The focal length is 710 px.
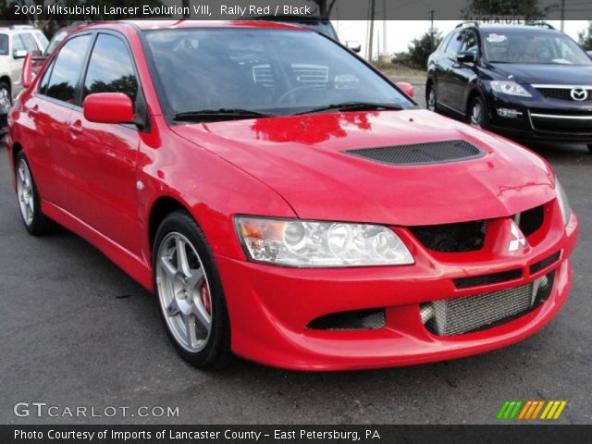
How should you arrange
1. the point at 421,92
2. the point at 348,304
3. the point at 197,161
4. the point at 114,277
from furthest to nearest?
the point at 421,92, the point at 114,277, the point at 197,161, the point at 348,304

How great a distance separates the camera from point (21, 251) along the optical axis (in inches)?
203

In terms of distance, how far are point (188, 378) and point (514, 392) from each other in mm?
1385

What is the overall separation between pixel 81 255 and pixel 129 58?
65.8 inches

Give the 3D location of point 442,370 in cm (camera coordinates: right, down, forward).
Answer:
(64, 65, 312)

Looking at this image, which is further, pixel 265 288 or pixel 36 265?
pixel 36 265

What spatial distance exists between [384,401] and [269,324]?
1.94ft

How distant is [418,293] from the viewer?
265 centimetres

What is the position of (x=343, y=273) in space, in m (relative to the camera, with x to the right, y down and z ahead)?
(0.18, 0.19, 2.62)

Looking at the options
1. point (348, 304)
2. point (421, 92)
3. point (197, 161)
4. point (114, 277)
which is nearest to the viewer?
point (348, 304)

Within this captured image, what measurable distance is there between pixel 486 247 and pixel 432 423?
710 mm

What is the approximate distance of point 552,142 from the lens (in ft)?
29.6

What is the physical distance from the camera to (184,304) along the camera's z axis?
10.8 ft

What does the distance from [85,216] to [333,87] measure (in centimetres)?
169

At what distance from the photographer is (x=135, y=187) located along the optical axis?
3527 millimetres

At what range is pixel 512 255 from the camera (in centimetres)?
281

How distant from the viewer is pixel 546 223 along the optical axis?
3.11m

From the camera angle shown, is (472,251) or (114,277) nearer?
(472,251)

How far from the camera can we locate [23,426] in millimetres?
2771

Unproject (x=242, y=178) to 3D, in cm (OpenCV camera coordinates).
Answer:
(-21, -18, 288)

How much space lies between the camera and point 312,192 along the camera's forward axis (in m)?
2.76

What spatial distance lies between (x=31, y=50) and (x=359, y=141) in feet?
46.2

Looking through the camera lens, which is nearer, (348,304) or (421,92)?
(348,304)
